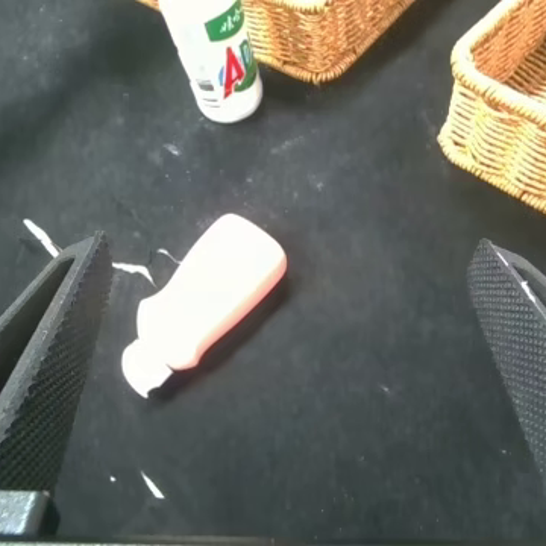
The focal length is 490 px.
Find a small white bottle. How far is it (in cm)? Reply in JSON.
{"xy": [214, 65], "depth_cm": 32.9}
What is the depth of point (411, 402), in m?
0.259
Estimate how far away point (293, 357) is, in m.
0.284
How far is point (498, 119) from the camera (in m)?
0.267
